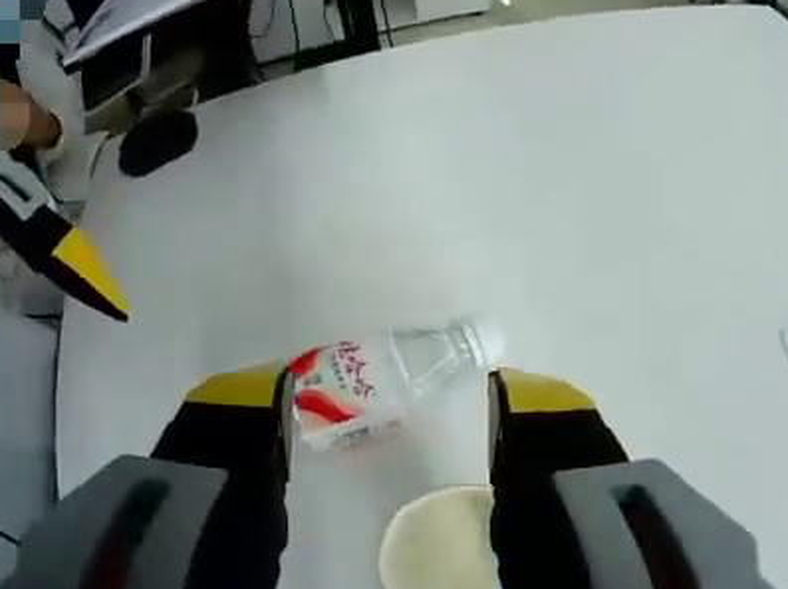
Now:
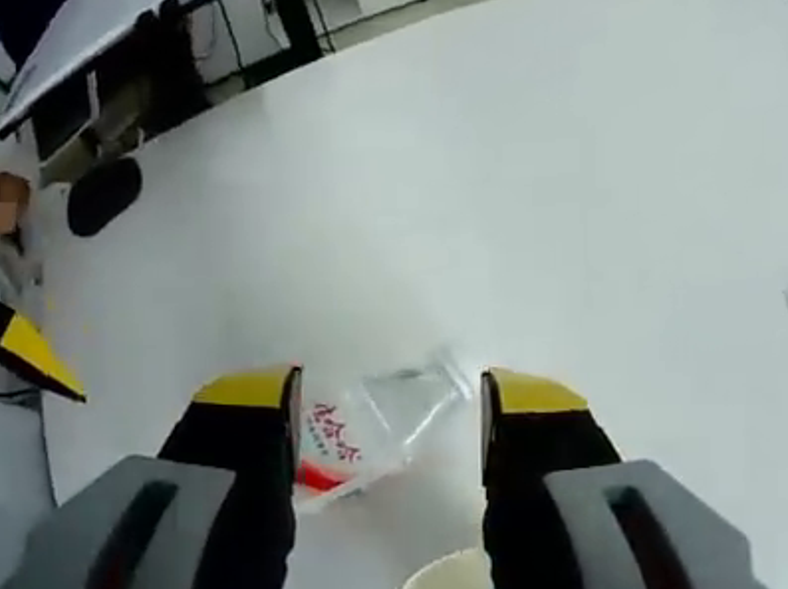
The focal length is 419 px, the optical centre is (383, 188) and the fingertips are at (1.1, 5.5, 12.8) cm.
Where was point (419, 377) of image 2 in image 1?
[436, 336]
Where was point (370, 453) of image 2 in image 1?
[383, 394]
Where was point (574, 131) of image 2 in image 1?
[607, 149]
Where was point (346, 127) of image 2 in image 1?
[398, 115]
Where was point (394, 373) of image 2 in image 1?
[414, 330]
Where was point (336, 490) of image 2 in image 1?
[346, 425]
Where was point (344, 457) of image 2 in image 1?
[359, 393]
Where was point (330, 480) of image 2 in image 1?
[343, 413]
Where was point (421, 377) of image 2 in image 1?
[438, 336]
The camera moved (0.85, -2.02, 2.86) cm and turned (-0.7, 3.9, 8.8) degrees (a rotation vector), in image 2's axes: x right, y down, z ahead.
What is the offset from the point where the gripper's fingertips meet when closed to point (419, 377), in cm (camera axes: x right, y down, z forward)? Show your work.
In image 1: (436, 336)
Lens distortion: too large to triangulate
Depth by eye ≈ 19.1 cm
Right of the camera ≈ 1.8 cm
Down from the camera ≈ 9.3 cm
From the fingertips = (right, down, depth) − fingertips = (1.8, 9.3, 19.1) − (1.1, 5.5, 12.8) = (0.7, 3.8, 6.3) cm
Would the fingertips close on that exact spot? no
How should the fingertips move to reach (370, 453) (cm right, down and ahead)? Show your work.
In image 1: (383, 394)
Lens distortion: too large to triangulate
Depth by eye ≈ 16.1 cm
Right of the camera ≈ -0.6 cm
Down from the camera ≈ 11.9 cm
From the fingertips = (right, down, depth) − fingertips = (-0.6, 11.9, 16.1) − (1.1, 5.5, 12.8) = (-1.7, 6.4, 3.3) cm
Would the fingertips close on that exact spot? no
